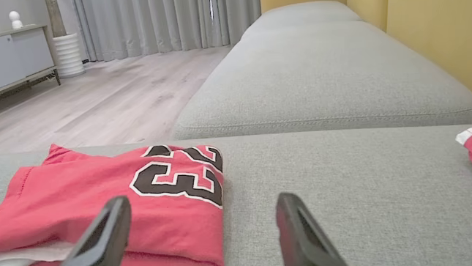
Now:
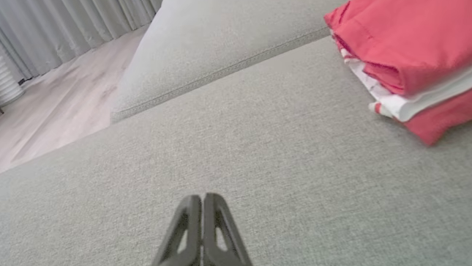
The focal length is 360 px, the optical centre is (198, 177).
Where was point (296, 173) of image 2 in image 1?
[381, 260]
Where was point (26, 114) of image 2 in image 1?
[81, 93]
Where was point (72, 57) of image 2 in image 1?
[138, 54]
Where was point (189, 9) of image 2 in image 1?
[275, 51]
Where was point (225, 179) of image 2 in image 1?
hidden
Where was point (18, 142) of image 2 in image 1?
[66, 116]
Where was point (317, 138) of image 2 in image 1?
[405, 232]
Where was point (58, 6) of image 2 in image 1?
[142, 5]
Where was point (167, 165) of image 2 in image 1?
[245, 204]
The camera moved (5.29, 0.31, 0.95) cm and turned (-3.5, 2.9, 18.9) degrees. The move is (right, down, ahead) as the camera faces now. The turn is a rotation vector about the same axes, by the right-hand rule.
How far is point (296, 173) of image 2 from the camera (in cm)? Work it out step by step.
Match in image 1: (381, 260)
Lens distortion: small
Corrected for the turn = (381, 260) rotated by (3.5, -2.9, -18.9) degrees = (371, 177)
Shift in x = 371 - 296 = 75 px
Pixels from centre = 371 - 198 = 173 px
Depth = (focal length * move right - pixels from centre * move ahead) / shift = (360 * 5.29 - 173 * 0.95) / 75 = (1904.4 - 164.35) / 75 = 1740.05 / 75 = 23.2 cm
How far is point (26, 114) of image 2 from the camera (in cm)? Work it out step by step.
Match in image 1: (81, 93)
Lens distortion: small
Corrected for the turn = (81, 93) rotated by (3.5, -2.9, -18.9) degrees = (34, 115)
Shift in x = 34 - 26 = 8 px, too small to triangulate
Estimated depth: about 255.0 cm
